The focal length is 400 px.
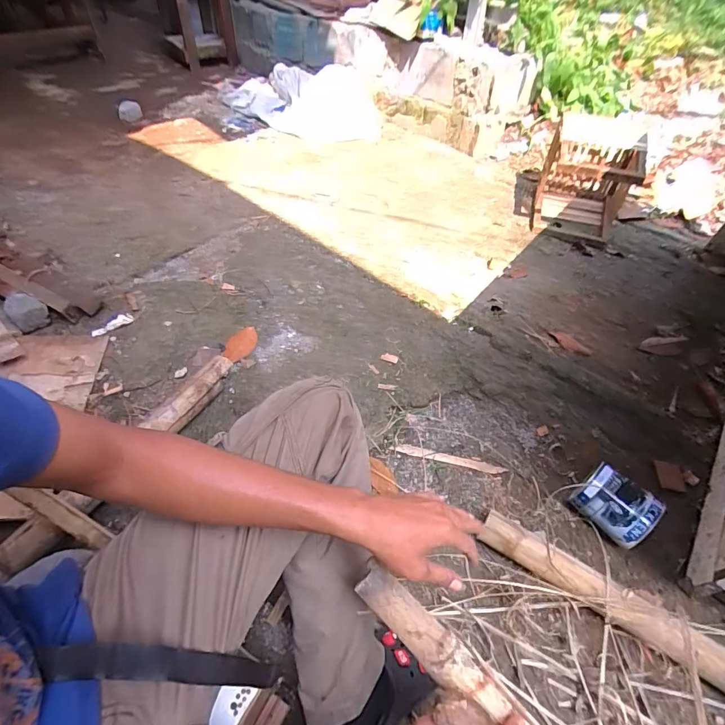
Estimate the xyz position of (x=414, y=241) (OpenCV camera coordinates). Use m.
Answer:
(0.186, -0.432, 1.435)

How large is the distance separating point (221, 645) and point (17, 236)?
155.7 cm

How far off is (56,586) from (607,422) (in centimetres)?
105.5

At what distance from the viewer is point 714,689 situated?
63.8 cm

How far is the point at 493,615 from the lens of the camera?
700 millimetres

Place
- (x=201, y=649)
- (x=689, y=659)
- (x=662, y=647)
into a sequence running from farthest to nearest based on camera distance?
(x=662, y=647)
(x=689, y=659)
(x=201, y=649)

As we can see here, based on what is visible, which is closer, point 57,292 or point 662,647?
point 662,647

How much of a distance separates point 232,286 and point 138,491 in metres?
0.969

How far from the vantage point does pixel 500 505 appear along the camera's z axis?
33.03 inches

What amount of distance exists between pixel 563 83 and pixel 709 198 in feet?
2.869

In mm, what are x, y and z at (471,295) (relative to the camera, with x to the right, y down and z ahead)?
(341, -209, 1253)

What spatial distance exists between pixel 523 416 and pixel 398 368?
1.076 ft

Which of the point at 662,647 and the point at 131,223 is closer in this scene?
the point at 662,647

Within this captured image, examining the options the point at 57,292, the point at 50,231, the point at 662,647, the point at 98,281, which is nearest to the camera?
the point at 662,647

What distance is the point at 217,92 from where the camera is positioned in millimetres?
2257

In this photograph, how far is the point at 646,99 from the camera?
7.059 feet

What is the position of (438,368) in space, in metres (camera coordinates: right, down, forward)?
(0.198, 0.015, 1.048)

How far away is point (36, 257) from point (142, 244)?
29.8 centimetres

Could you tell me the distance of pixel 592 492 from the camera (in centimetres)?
78.0

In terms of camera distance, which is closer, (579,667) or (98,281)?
(579,667)

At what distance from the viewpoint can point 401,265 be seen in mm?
1362

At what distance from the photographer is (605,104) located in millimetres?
2039

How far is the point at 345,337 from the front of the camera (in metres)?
1.097
